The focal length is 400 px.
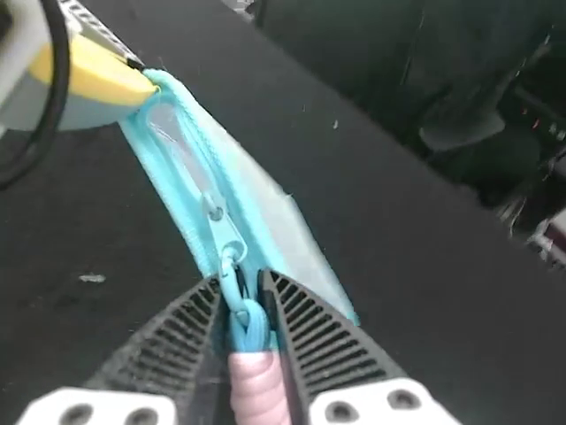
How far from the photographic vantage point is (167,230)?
12.46 inches

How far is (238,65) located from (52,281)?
31.0 centimetres

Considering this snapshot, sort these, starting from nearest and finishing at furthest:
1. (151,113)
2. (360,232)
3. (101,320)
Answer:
(151,113) → (101,320) → (360,232)

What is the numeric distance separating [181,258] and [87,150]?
129mm

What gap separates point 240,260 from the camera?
126mm

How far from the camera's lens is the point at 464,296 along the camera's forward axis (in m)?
0.35

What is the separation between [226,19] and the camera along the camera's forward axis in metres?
0.52

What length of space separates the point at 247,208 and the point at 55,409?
78 millimetres

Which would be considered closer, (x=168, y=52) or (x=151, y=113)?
(x=151, y=113)

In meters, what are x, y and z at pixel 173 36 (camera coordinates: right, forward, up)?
(-0.122, 0.472, 0.199)

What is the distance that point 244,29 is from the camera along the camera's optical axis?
519mm

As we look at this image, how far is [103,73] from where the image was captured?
0.364 feet

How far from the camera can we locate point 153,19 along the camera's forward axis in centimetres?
48.2

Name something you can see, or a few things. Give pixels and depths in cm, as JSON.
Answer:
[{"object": "slider", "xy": [217, 216], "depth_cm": 13.2}]

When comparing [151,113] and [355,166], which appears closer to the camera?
[151,113]

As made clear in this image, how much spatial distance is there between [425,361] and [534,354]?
0.10 meters

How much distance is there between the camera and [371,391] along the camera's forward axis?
76mm

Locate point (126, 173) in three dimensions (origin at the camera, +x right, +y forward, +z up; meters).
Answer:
(-0.127, 0.339, 0.028)
